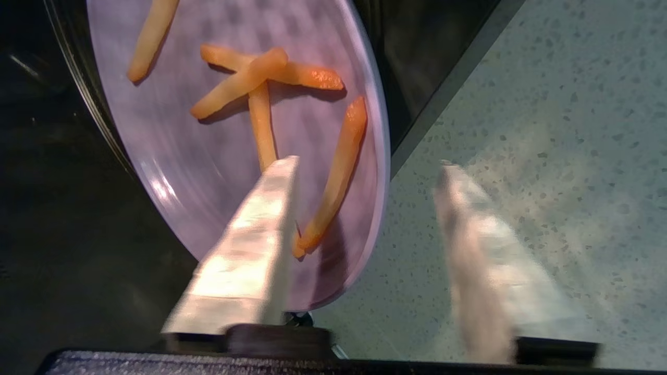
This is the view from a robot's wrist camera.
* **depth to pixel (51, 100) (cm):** 28.7
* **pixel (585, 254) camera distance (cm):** 15.0
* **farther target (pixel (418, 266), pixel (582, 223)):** pixel (418, 266)
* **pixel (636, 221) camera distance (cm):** 13.5
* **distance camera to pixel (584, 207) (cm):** 14.3
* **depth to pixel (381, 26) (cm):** 11.9
